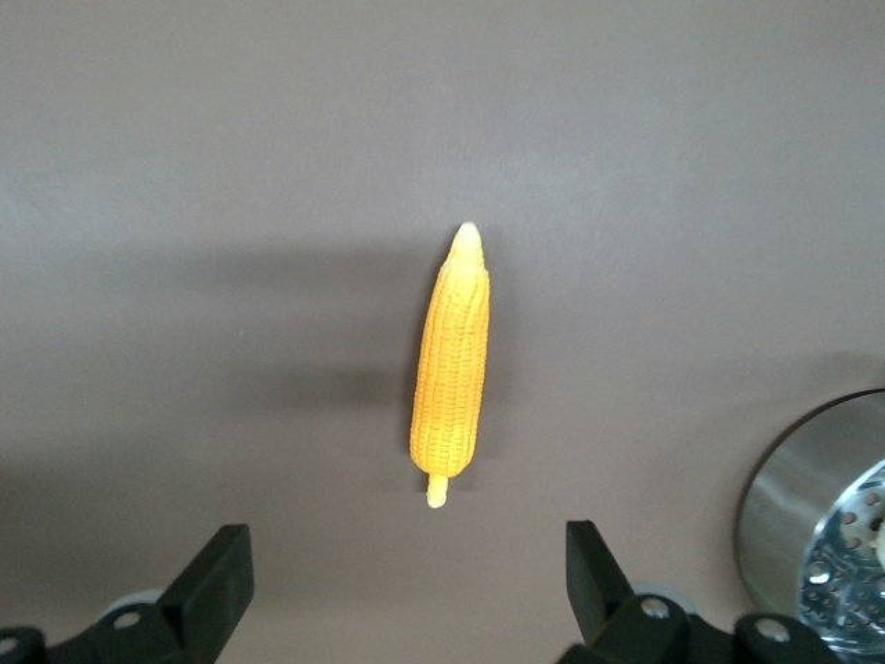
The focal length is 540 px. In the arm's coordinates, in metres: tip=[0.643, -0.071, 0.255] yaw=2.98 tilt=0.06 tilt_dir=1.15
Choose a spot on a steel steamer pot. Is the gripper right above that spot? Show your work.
Steel steamer pot: at (815, 513)
Spot straight below the gripper: (432, 366)
Error right in the picture ≈ 0.258 m
Error up in the picture ≈ -0.096 m
Picture right, in the arm's axes = (cos(yaw), sin(yaw)) = (cos(2.98), sin(2.98)) = (-0.987, 0.161)
Picture up, in the arm's axes = (-sin(yaw), cos(yaw)) = (-0.161, -0.987)
Move = error right × picture right + error up × picture up = 0.258 × (-0.987, 0.161) + (-0.096) × (-0.161, -0.987) = (-0.239, 0.136) m
Goal = tip + move = (0.643, -0.071) + (-0.239, 0.136) = (0.404, 0.065) m
Length of the move = √((-0.239)² + 0.136²) = 0.275 m
Lined up (within 0.02 m)? 0.275 ≥ 0.02, so no
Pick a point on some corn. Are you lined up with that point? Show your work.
Corn: at (451, 367)
Spot straight below the gripper: (432, 366)
Error right in the picture ≈ 0.014 m
Error up in the picture ≈ 0.000 m
Picture right, in the arm's axes = (cos(yaw), sin(yaw)) = (cos(2.98), sin(2.98)) = (-0.987, 0.161)
Picture up, in the arm's axes = (-sin(yaw), cos(yaw)) = (-0.161, -0.987)
Move = error right × picture right + error up × picture up = 0.014 × (-0.987, 0.161) + 0.000 × (-0.161, -0.987) = (-0.014, 0.002) m
Goal = tip + move = (0.643, -0.071) + (-0.014, 0.002) = (0.629, -0.069) m
Length of the move = √((-0.014)² + 0.002²) = 0.014 m
Lined up (within 0.02 m)? 0.014 < 0.02, so yes
